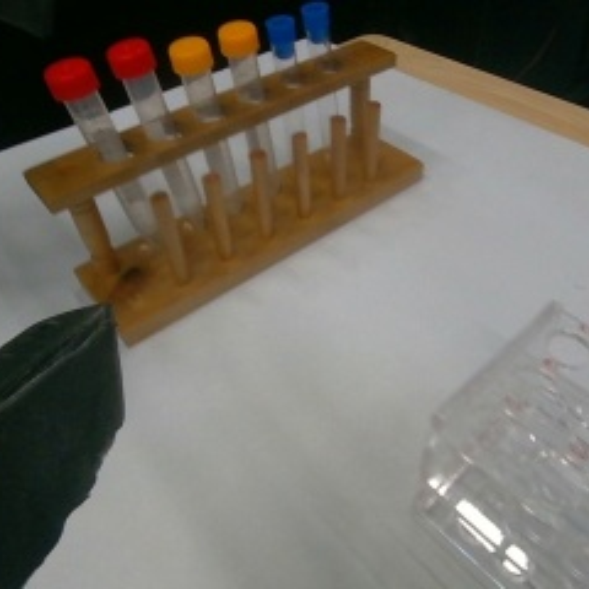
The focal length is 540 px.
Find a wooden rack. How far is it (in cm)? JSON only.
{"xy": [158, 278], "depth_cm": 31.2}
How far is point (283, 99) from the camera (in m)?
0.32
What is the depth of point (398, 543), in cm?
21.9
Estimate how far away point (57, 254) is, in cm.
35.6
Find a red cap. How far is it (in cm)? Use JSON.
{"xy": [72, 79], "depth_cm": 24.0}
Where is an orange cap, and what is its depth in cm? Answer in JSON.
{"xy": [187, 50], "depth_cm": 27.0}
